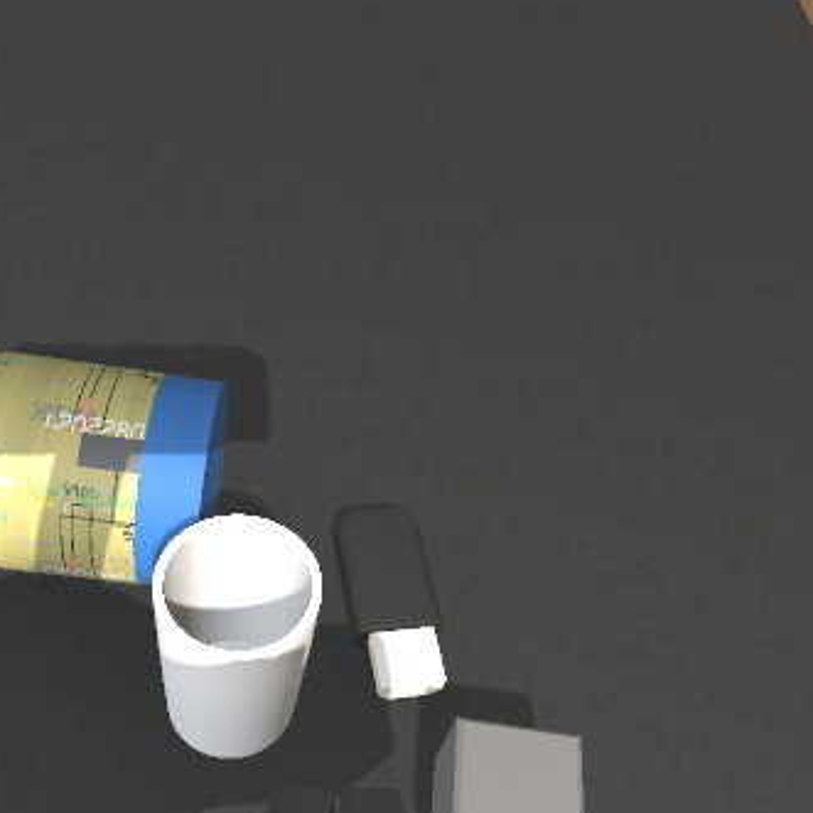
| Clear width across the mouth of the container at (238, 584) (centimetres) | 3.2 cm |
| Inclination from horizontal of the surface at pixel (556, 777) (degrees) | 0 degrees |
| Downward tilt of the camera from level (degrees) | 48 degrees |
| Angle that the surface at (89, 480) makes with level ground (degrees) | 40 degrees |
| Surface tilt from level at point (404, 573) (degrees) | 0 degrees |
